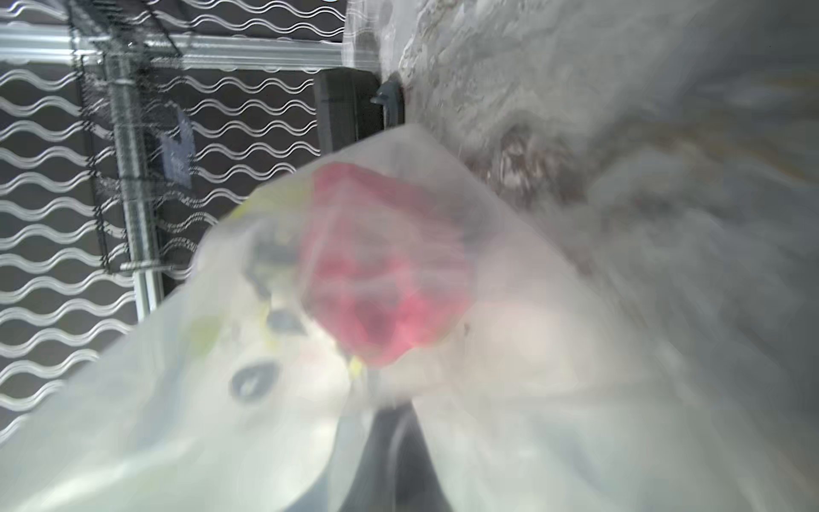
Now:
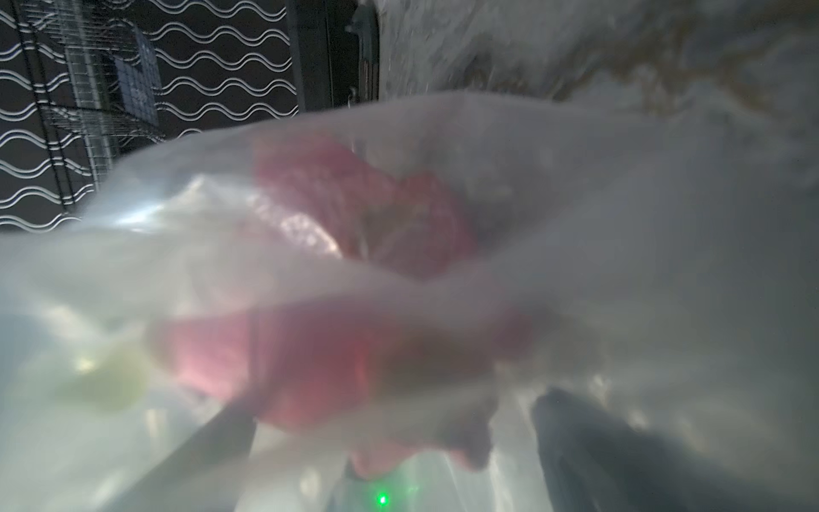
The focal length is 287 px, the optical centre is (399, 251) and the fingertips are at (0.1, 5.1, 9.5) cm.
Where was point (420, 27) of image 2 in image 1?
[450, 100]
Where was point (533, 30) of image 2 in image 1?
[572, 109]
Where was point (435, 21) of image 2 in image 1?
[467, 97]
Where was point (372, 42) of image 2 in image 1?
[397, 110]
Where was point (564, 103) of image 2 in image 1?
[610, 167]
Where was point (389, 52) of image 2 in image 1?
[416, 119]
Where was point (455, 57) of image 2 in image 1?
[490, 127]
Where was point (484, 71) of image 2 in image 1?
[523, 139]
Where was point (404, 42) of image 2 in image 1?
[432, 112]
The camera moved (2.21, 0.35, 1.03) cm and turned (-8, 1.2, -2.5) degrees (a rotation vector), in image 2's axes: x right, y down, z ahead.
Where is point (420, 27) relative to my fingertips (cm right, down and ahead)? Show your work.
Same point in image 1: (450, 100)
Lens distortion: small
Corrected for the turn = (450, 100) rotated by (8, -1.2, 2.5) degrees = (456, 48)
Disparity in x = 456 − 420 = 36 px
Pixels from centre = 456 − 399 = 57 px
Depth = (focal length × move right − pixels from centre × move ahead) ÷ disparity = (287 × 2.21 − 57 × 1.03) ÷ 36 = (634.27 − 58.71) ÷ 36 = 575.56 ÷ 36 = 16.0 cm
Right of the camera ≈ 1.2 cm
Down from the camera ≈ -11.7 cm
Offset = (right, down, depth) − fingertips = (1.2, -11.7, 16.0) − (0.1, 5.1, 9.5) = (1.1, -16.8, 6.5) cm
Between the fingers? no
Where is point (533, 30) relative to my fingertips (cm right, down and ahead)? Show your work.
Same point in image 1: (572, 109)
Lens distortion: small
Corrected for the turn = (572, 109) rotated by (8, -1.2, 2.5) degrees = (585, 66)
Disparity in x = 585 − 533 = 52 px
Pixels from centre = 585 − 399 = 186 px
Depth = (focal length × move right − pixels from centre × move ahead) ÷ disparity = (287 × 2.21 − 186 × 1.03) ÷ 52 = (634.27 − 191.58) ÷ 52 = 442.69 ÷ 52 = 8.5 cm
Right of the camera ≈ 4.0 cm
Down from the camera ≈ -6.1 cm
Offset = (right, down, depth) − fingertips = (4.0, -6.1, 8.5) − (0.1, 5.1, 9.5) = (3.9, -11.2, -1.0) cm
Between the fingers? no
